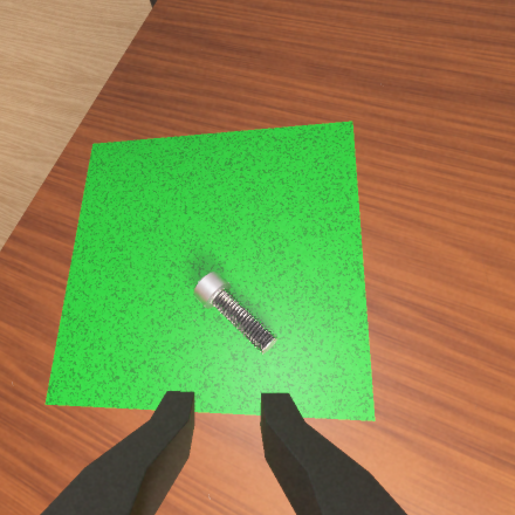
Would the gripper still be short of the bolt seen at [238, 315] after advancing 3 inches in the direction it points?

yes

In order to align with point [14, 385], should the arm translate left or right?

left

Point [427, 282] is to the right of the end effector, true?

yes

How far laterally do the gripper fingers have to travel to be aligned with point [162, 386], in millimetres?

left 60 millimetres

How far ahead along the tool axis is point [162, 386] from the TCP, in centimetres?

about 19.1 centimetres

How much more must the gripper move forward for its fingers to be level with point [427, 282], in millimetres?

about 198 millimetres

